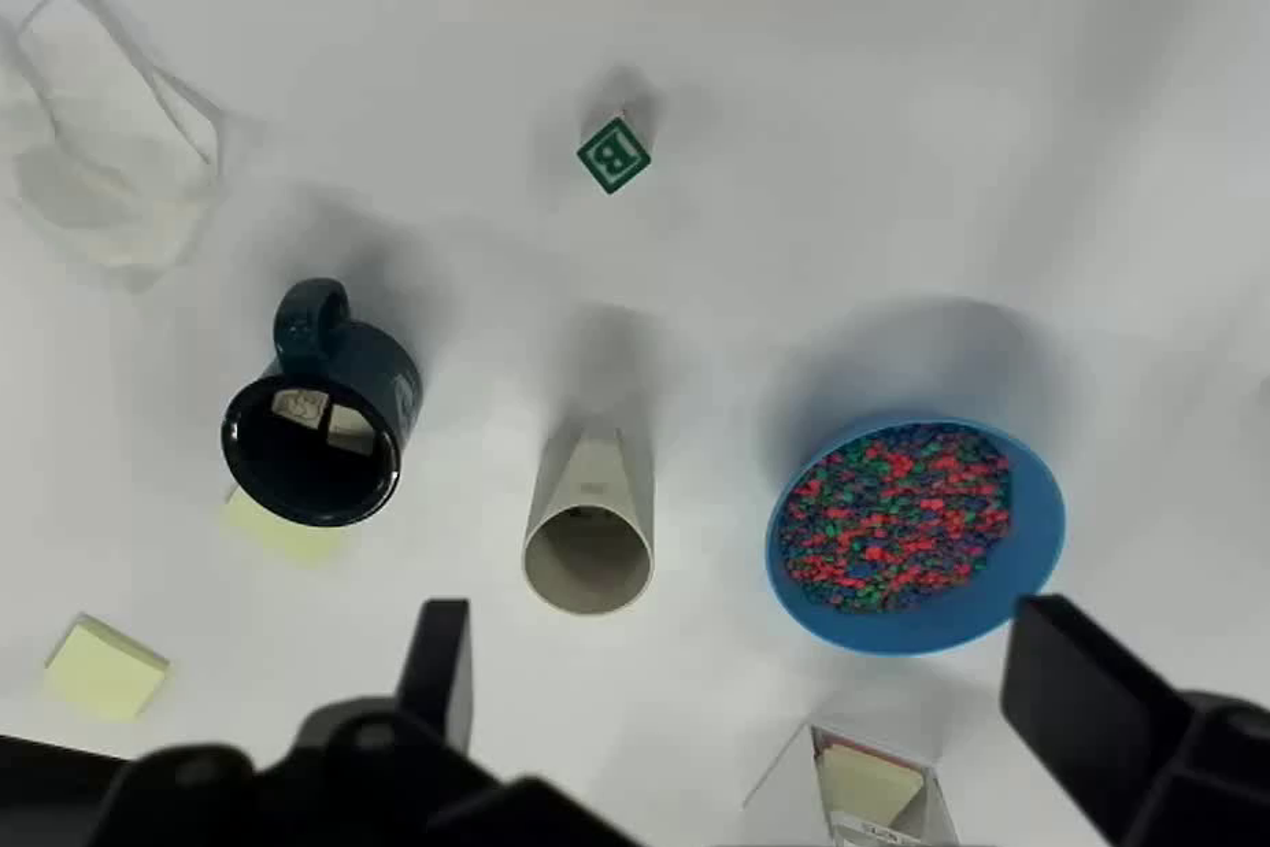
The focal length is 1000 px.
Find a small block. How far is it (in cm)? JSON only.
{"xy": [106, 673], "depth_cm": 81.7}
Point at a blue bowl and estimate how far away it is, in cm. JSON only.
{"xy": [965, 611], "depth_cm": 64.5}
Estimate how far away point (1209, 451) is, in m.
0.625
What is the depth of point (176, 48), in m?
0.560
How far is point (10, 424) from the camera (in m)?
0.712
